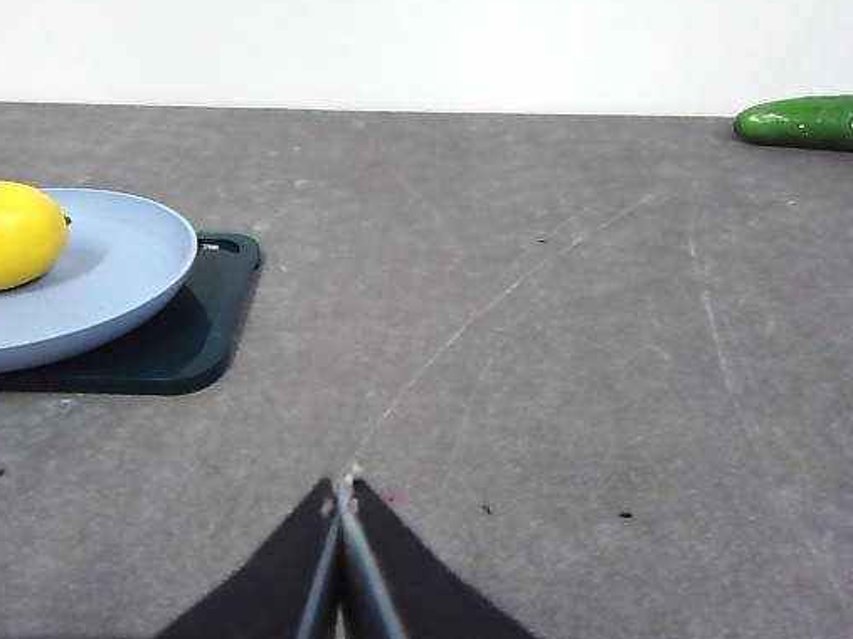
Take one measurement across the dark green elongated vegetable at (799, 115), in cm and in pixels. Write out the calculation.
Actual size ≈ 4.1 cm
Edge pixels: (799, 98), (799, 147)
Size in the image = 147 - 98 = 49 px
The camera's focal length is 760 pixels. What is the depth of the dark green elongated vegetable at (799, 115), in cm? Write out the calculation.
Depth = focal length × actual size / size in the image = 760 × 4.1 / 49 = 63.6 cm
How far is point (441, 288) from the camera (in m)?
0.439
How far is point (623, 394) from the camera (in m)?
0.355
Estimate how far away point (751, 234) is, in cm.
49.7
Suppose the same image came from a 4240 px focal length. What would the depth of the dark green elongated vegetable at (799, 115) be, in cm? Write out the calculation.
Depth = focal length × actual size / size in the image = 4240 × 4.1 / 49 = 354.8 cm
